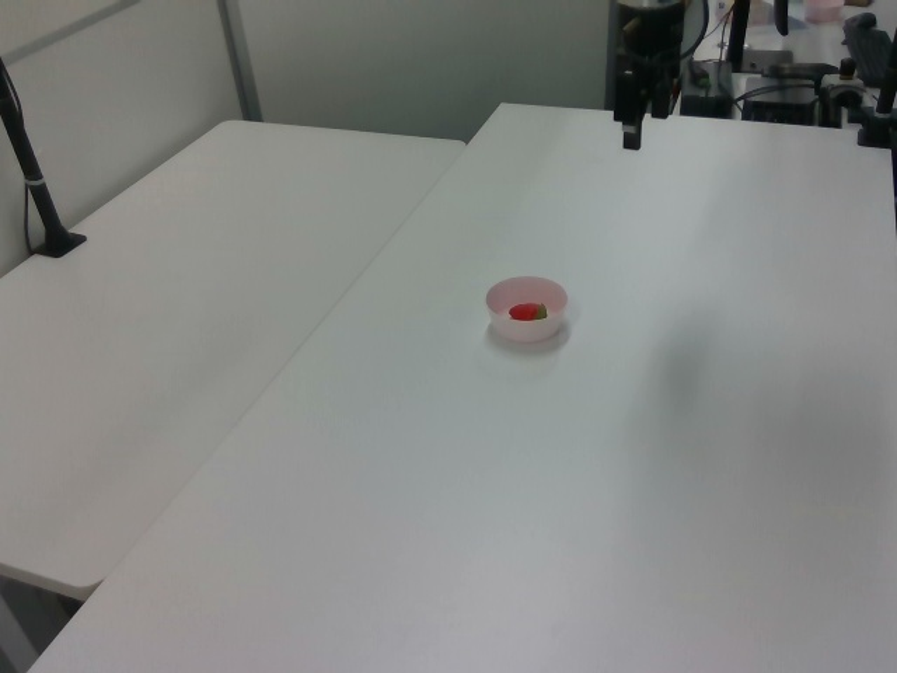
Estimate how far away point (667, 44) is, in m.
0.982
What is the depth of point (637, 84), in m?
0.983
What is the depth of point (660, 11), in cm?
96.8
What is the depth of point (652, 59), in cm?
100.6
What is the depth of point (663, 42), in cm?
97.9
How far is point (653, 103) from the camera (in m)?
1.106
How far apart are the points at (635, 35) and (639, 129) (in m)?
0.110
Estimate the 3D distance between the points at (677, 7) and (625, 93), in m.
0.109
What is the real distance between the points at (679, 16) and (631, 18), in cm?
5.4
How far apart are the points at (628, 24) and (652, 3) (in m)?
0.041
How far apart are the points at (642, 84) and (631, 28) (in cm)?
6.8
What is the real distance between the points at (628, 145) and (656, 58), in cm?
10.5
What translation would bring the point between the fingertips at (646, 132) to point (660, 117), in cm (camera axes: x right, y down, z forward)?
2.4, -2.6, 2.6
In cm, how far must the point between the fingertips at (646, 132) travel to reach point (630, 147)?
4.9
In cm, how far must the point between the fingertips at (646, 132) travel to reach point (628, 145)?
5.6
